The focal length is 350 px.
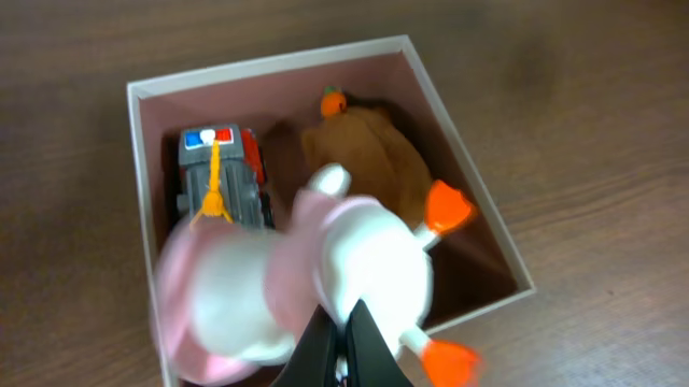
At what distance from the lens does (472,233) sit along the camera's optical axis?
0.228 meters

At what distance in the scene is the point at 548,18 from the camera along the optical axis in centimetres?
42.1

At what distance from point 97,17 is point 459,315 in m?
0.429

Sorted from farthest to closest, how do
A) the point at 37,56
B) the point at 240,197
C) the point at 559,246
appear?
the point at 37,56, the point at 559,246, the point at 240,197

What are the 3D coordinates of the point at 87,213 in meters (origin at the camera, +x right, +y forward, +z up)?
(-0.203, 0.272, -0.015)

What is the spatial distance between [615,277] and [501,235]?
0.175 m

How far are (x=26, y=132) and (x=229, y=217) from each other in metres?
0.232

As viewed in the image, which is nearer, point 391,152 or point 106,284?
point 391,152

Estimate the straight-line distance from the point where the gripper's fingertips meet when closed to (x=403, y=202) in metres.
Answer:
0.131

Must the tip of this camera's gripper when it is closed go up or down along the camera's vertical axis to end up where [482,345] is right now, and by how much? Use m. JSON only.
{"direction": "down", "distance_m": 0.081}

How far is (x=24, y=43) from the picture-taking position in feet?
1.078

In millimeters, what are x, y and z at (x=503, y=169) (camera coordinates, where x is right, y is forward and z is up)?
(148, 329, 24)

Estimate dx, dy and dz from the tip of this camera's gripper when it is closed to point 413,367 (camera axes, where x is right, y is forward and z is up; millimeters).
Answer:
(50, 158, -92)

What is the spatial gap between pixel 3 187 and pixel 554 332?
45.1 centimetres

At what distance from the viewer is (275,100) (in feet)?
0.874

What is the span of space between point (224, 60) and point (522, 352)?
1.212 ft

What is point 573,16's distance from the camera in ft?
1.402

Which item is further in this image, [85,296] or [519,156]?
[519,156]

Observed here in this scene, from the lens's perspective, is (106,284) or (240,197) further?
(106,284)

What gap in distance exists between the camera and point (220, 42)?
1.159 feet

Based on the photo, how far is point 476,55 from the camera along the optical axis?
383mm

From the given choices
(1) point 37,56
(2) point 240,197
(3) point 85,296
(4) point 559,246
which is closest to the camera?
(2) point 240,197

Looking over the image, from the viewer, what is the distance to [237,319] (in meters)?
0.134

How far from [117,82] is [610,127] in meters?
0.494

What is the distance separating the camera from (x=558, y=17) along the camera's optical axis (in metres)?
0.424

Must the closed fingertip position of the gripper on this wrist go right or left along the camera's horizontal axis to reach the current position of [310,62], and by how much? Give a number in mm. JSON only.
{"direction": "left", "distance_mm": 24}

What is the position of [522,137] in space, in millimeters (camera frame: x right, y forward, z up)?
(175, 346, 57)
